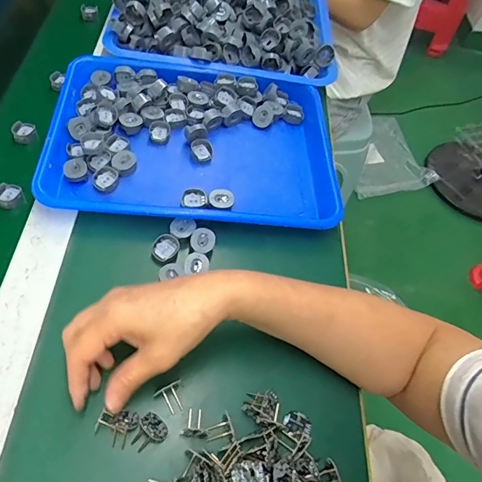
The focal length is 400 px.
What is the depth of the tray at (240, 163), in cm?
49.4
